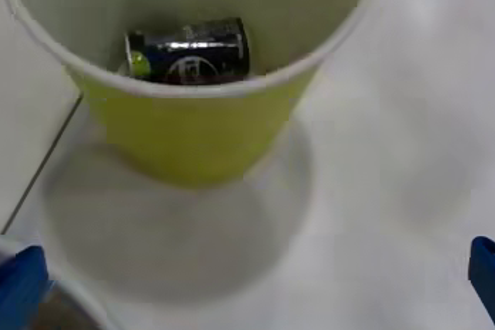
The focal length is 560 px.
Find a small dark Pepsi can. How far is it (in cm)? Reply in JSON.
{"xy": [215, 51], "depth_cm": 48.1}
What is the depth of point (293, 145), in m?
0.502
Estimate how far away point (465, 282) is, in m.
0.463
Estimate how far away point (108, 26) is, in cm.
46.1
